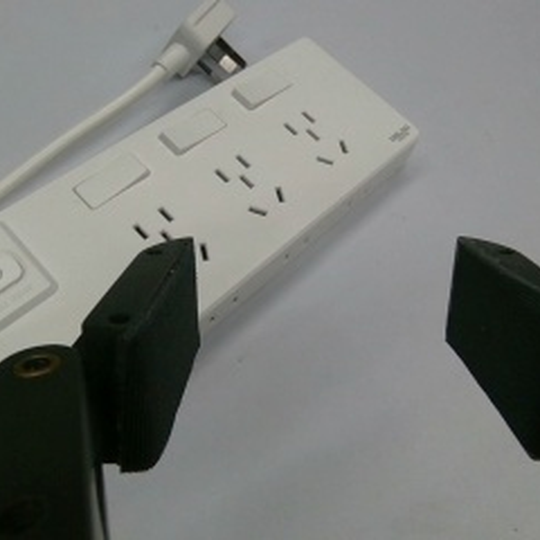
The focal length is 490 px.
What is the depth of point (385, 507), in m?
0.19
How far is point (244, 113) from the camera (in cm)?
23.1
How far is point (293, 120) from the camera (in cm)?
23.4
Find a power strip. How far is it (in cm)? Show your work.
Location: (250, 167)
Edges: (130, 138), (231, 311)
Apparent size = √((231 − 130)² + (311 − 138)²) = 200 px
Physical size ≈ 8.8 cm
Depth = focal length × physical size ÷ apparent size = 490 × 8.8 ÷ 200 = 21.6 cm
